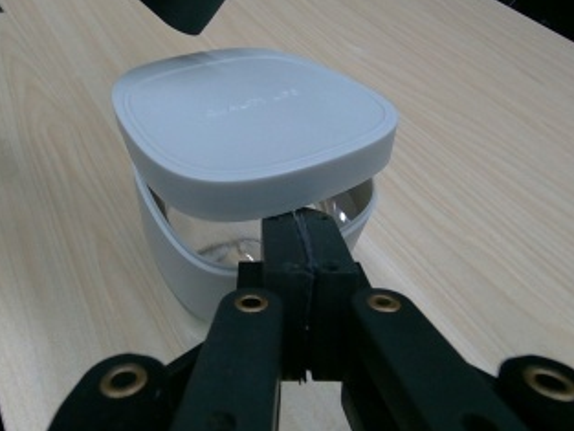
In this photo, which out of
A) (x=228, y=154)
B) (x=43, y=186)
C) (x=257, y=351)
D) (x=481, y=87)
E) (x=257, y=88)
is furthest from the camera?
(x=481, y=87)

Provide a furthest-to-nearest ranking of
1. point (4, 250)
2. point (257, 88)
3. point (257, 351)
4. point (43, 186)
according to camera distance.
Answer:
point (43, 186) > point (4, 250) > point (257, 88) > point (257, 351)

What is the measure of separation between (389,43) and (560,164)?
0.191 meters

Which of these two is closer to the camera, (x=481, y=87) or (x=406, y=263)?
(x=406, y=263)

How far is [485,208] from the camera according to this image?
284 mm

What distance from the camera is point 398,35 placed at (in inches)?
16.45

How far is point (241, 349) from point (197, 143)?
0.158ft

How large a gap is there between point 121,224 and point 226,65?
0.137 metres

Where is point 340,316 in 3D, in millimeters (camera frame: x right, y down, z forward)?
(10, 20, 79)

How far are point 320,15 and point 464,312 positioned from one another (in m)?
0.333

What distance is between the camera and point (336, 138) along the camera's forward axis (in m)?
0.093

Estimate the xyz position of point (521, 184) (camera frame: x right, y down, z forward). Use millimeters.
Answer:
(172, -23, 305)

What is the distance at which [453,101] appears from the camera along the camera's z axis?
35.7cm

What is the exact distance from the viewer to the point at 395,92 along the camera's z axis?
353 mm

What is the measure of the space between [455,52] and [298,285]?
41.4 cm

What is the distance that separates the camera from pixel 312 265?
81mm

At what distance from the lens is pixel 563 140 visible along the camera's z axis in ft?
1.138

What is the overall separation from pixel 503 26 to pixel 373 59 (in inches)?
7.59

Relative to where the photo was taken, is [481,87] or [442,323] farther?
[481,87]

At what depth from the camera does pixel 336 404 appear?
0.190 metres

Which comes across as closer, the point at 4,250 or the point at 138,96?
the point at 138,96

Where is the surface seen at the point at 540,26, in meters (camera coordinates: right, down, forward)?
(0.290, -0.218, 0.476)

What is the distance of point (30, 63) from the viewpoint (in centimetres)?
30.5
